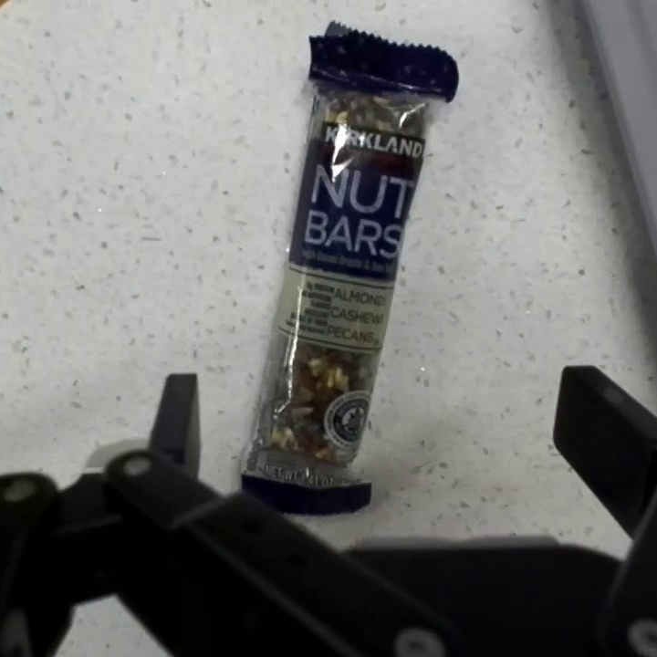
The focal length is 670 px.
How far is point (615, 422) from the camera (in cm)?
13.4
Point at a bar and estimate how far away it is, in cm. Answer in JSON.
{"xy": [342, 273], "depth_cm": 20.8}
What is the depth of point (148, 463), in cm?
11.2
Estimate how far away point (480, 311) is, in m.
0.226
